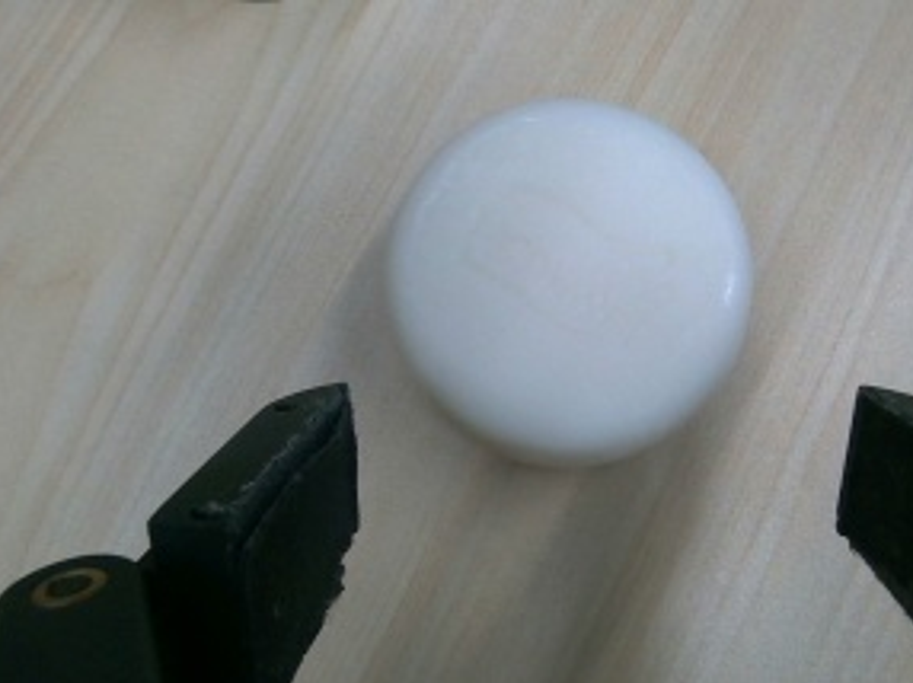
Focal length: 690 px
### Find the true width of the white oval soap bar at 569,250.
63 mm

